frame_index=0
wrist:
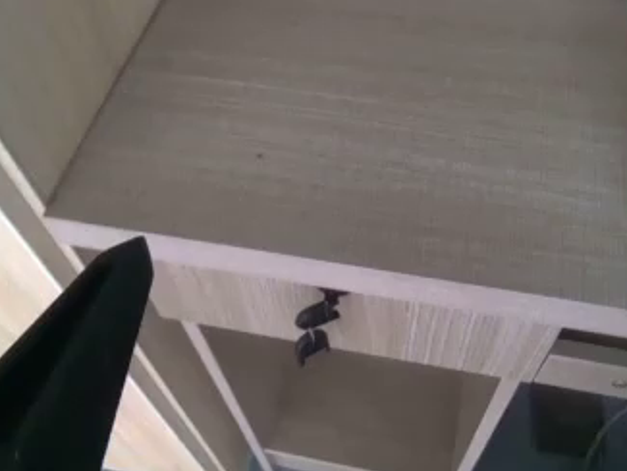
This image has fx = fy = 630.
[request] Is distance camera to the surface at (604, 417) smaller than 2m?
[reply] yep
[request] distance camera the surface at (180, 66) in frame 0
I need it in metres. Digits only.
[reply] 0.455
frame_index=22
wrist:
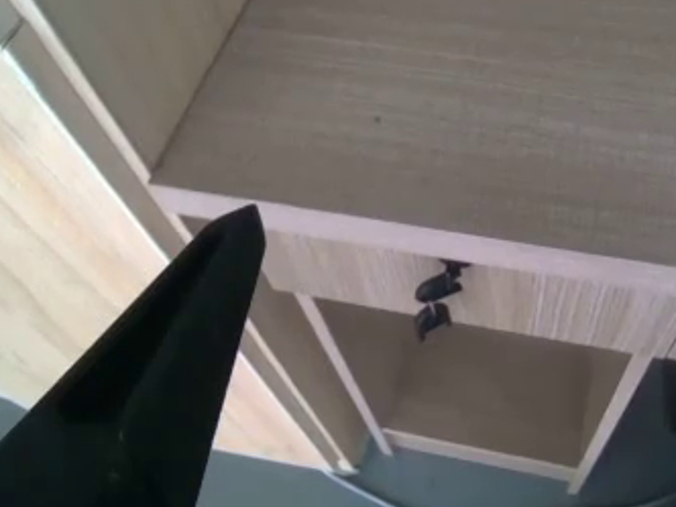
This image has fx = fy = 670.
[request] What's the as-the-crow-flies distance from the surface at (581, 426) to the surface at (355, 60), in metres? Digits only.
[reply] 0.642
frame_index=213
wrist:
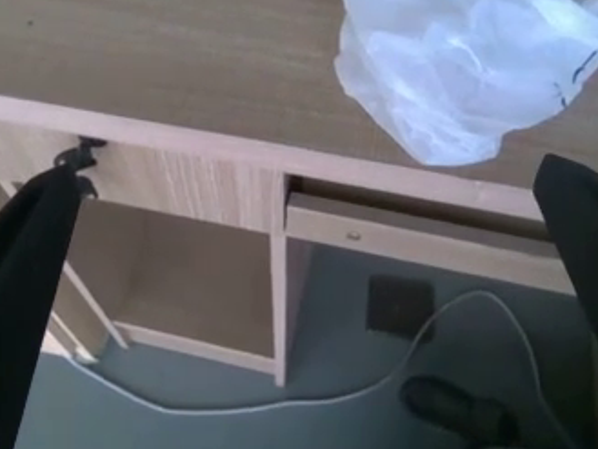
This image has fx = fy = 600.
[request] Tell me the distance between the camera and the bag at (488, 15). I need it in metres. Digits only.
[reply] 0.292
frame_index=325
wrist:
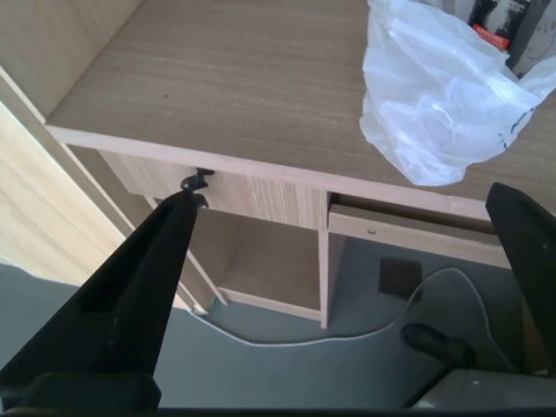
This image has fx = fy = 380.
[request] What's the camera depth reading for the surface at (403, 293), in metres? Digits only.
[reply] 0.993
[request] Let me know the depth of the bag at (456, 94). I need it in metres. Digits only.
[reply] 0.281
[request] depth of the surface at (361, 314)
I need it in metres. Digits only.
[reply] 0.975
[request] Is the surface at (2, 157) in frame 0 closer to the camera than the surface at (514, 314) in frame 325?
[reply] yep
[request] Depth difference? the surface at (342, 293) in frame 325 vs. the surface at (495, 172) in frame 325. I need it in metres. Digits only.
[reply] 0.656
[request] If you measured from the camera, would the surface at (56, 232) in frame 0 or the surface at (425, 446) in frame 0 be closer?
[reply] surface at (56, 232) in frame 0
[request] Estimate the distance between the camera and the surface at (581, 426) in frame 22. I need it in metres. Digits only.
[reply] 0.857
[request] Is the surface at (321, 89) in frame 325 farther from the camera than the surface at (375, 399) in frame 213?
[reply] nope
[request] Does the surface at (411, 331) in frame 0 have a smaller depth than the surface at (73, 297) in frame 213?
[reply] yep
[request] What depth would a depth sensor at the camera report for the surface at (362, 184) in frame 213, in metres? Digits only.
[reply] 0.379
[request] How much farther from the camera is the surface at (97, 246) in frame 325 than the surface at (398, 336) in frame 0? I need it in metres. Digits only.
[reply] 0.272
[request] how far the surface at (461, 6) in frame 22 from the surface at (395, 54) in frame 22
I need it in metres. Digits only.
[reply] 0.060
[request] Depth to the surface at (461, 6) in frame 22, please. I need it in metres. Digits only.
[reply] 0.438
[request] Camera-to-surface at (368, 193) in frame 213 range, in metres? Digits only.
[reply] 0.459
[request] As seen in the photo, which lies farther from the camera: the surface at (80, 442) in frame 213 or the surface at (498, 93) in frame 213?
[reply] surface at (80, 442) in frame 213
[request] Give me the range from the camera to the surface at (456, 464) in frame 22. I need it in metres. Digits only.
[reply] 0.967
